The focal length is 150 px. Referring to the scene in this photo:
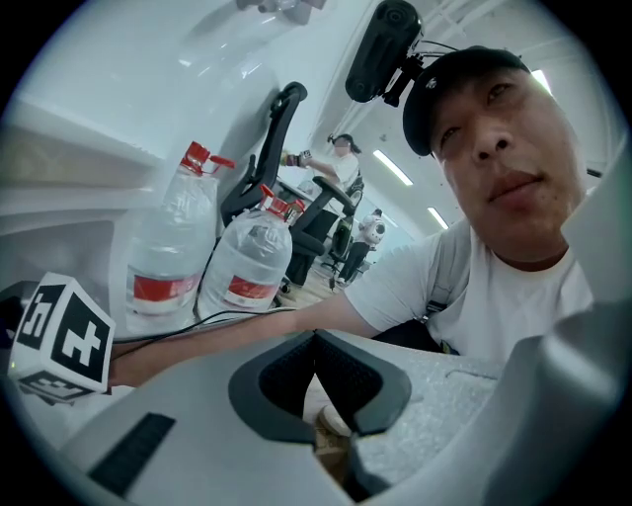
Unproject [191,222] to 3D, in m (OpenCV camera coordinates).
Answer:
(-0.239, -0.058, 0.235)

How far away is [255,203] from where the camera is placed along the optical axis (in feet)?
1.743

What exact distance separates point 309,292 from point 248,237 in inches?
43.44

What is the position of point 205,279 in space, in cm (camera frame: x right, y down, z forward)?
(-36.4, 8.6, 42.6)

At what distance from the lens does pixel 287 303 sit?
947mm

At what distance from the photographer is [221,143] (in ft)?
1.662

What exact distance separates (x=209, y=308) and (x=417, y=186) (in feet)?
14.599

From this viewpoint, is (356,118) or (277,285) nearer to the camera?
(277,285)

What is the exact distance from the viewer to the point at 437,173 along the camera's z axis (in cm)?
272.2

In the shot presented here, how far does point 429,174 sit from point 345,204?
3697 millimetres

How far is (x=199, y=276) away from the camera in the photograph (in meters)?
0.334

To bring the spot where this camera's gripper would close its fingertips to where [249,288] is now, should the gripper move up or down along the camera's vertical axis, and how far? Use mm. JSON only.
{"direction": "down", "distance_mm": 53}

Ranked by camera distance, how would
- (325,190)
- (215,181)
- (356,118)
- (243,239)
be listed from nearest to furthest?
(215,181) → (243,239) → (325,190) → (356,118)

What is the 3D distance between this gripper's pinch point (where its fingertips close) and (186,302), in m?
0.384

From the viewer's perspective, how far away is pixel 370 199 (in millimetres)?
3893

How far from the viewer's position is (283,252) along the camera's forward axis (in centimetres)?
46.8

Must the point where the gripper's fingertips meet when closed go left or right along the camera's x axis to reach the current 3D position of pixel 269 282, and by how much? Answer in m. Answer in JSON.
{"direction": "left", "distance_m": 0.160}

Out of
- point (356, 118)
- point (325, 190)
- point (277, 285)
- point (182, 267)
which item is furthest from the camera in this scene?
point (356, 118)

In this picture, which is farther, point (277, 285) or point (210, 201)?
point (277, 285)

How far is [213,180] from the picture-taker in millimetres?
280

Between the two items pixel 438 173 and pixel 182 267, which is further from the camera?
pixel 438 173

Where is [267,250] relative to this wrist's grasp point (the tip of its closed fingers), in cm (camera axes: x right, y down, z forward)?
(-15.0, -6.2, 31.1)

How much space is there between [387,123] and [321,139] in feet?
5.297

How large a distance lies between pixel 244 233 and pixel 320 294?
1.270 m

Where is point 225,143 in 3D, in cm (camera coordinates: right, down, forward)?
(-41.4, -50.3, 53.3)

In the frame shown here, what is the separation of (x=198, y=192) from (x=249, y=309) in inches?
14.68

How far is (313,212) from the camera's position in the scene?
0.672m
